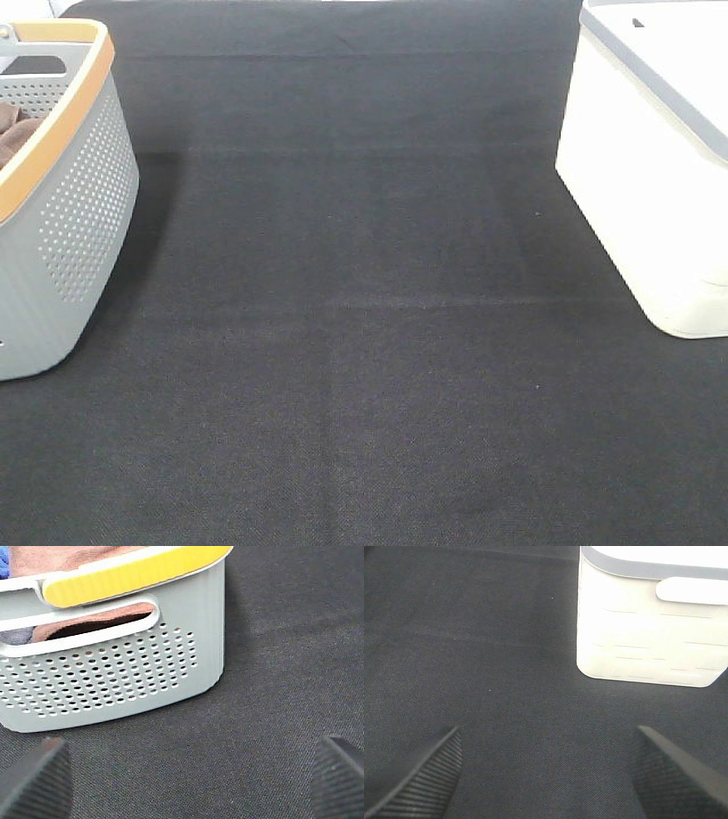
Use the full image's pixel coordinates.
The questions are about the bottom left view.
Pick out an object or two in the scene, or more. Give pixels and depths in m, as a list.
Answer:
- grey basket (130, 651): 0.355 m

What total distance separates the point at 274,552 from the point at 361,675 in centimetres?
21.4

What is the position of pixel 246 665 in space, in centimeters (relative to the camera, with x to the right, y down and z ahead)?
(6.8, -1.8, 45.4)

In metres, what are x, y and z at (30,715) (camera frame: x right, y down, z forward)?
(-0.136, 0.030, 0.403)

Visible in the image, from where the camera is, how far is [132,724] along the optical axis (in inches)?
16.81

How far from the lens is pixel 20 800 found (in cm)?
9.0

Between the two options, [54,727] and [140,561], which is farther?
[54,727]

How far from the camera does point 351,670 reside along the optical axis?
1.433 feet

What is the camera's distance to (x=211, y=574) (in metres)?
0.317

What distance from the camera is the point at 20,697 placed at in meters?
0.376

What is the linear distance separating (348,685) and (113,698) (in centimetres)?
22.6

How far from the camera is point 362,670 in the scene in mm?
435

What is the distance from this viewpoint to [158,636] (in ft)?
1.131

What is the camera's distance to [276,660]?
1.487 feet

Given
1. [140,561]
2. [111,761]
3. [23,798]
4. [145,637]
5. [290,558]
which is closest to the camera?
[23,798]

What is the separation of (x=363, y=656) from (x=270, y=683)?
0.101 meters

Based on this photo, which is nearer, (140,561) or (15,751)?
(140,561)

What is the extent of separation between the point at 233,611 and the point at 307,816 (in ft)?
0.790
